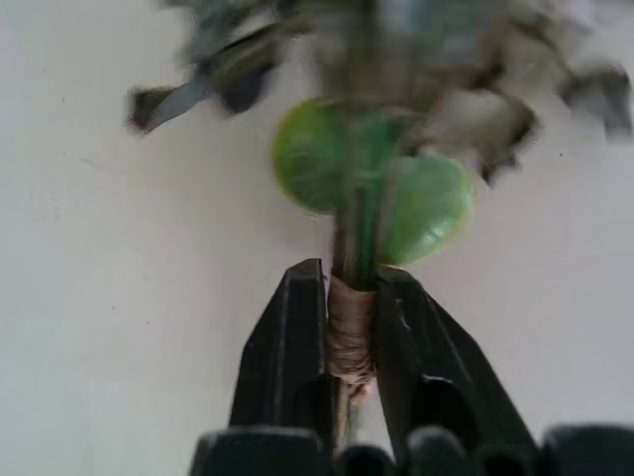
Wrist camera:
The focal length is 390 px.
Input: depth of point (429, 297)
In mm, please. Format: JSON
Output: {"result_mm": 84}
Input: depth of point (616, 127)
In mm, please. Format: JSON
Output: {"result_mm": 104}
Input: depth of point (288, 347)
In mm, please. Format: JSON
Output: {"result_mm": 67}
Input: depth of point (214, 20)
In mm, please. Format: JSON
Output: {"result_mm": 90}
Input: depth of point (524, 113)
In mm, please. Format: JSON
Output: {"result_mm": 97}
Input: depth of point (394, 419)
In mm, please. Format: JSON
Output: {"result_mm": 74}
